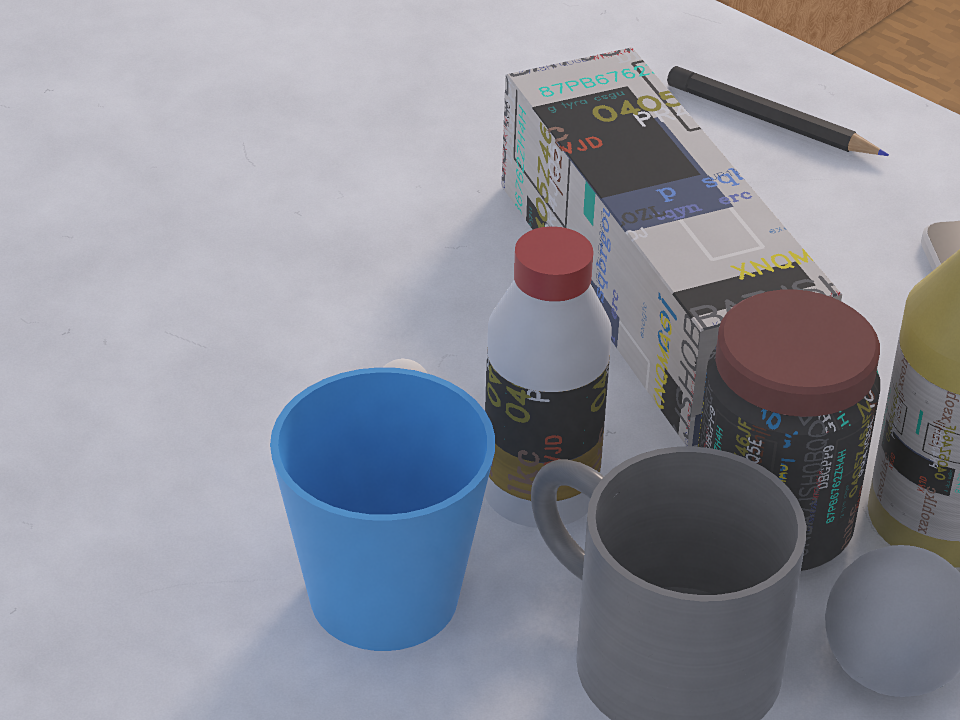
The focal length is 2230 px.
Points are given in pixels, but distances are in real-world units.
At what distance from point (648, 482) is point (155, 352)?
10.26 inches

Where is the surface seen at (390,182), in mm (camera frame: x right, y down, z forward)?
(-44, -87, 1092)

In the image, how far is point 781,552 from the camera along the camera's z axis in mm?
835

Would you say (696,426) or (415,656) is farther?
(696,426)

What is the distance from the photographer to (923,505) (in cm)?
88.5

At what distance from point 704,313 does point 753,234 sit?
6.0 cm

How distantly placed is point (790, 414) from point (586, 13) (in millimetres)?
434

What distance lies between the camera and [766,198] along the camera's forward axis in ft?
3.57

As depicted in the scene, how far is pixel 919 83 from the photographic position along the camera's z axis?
251.9 centimetres

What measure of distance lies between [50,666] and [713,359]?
0.922ft

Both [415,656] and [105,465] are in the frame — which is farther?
[105,465]

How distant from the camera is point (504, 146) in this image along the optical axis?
107.2 centimetres

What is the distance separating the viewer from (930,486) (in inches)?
34.54

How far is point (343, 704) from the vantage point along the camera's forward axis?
33.06 inches

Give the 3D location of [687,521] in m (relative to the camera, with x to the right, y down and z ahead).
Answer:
(0.080, 0.062, 0.860)

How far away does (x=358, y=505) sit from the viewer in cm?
88.8
